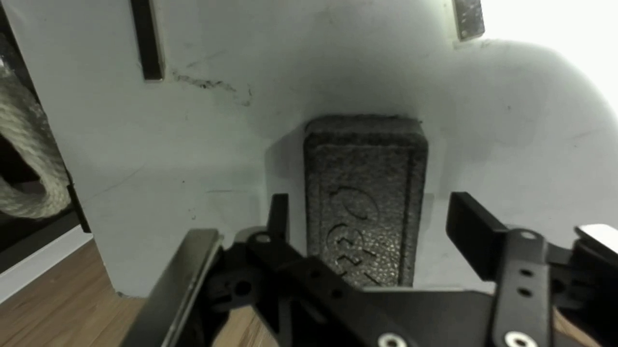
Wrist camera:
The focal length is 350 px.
Depth of pixel (69, 230) minus depth of pixel (536, 51) (millimeters)? Tell me briefly.
by 941 mm

Can you tell how far pixel (283, 174) is from the camera (millimeters)? Tell me briefly.
That's 185 mm.

Which has the larger distance to the camera, the white smooth-topped desk near (507, 135) or pixel (251, 159)? Tell me briefly.
Pixel (251, 159) is farther.

how far away is the dark grey oblong block near (364, 168) from the white smooth-topped desk near (507, 135)
Give it in millimeters. Tell me briefly.
About 69 mm apart.

What depth does the camera see the dark grey oblong block near (364, 168) at (millimeters)? Tell me briefly.
Approximately 149 mm.

From the camera's point of view, which is nearer: pixel (552, 129) or pixel (251, 280)? Tell me briefly.
Pretty sure it's pixel (251, 280).

Checking: how far is pixel (496, 104) from my camera right now (millimeters)? Tell me briefly.
Depth: 156 mm.

What's the distance between pixel (496, 104) and pixel (283, 174) (millimeters)? Tell me briefly.
Straight line: 105 mm.

